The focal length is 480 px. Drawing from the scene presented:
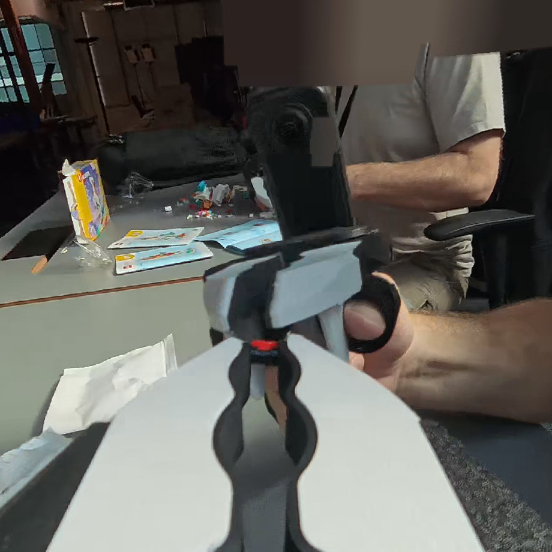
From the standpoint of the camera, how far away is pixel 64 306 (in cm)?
74.4

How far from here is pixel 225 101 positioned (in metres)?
4.799

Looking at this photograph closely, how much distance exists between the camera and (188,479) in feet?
0.251

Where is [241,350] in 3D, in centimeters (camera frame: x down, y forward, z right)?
(1.9, 11.6, -0.9)

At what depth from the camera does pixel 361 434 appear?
0.288ft

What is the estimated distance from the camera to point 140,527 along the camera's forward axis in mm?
67

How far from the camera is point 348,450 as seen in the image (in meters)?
0.083

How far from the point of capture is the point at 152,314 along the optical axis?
683mm

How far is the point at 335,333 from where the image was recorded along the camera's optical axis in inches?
7.54

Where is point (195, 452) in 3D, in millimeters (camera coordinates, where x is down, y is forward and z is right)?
(32, 83, -15)

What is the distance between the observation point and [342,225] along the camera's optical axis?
29.7cm
